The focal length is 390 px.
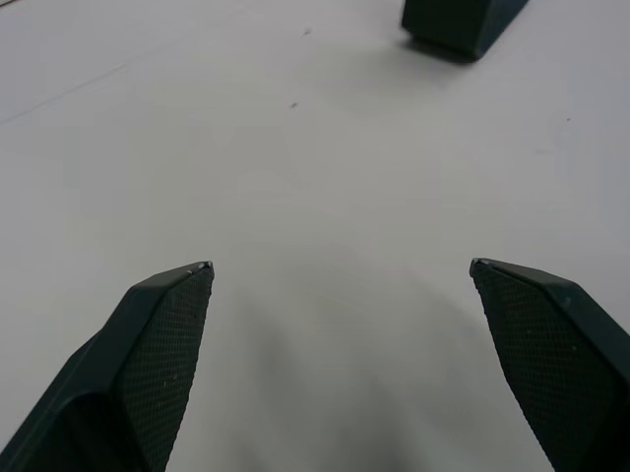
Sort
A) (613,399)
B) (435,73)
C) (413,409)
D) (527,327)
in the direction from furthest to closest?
1. (435,73)
2. (413,409)
3. (527,327)
4. (613,399)

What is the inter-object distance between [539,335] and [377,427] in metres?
0.065

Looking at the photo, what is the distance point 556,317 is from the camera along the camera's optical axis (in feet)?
0.225

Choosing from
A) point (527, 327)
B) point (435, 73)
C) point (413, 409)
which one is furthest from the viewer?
point (435, 73)

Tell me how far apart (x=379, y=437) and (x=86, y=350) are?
0.090m

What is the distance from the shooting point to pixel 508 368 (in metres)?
0.085

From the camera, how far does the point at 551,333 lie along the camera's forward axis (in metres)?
0.070

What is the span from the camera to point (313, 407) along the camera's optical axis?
0.408 feet

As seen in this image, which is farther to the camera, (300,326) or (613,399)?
(300,326)

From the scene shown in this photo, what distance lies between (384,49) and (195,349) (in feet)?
0.783

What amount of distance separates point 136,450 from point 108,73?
28.3 centimetres

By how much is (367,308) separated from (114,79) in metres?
0.243

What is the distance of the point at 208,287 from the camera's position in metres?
0.101

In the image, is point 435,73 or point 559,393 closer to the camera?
point 559,393

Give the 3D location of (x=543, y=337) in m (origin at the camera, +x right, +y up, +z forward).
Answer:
(0.044, -0.020, 0.072)

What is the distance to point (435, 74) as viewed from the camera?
24.0 centimetres

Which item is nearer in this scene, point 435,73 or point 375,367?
point 375,367

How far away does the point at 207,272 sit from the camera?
99 mm

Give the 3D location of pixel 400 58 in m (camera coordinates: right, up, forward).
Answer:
(0.057, 0.115, 0.252)

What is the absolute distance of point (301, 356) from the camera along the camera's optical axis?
0.136 meters

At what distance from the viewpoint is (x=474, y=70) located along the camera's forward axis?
9.46 inches

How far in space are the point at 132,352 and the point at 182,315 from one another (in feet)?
0.068

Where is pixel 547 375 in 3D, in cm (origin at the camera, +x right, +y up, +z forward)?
(4.4, -2.6, 7.1)
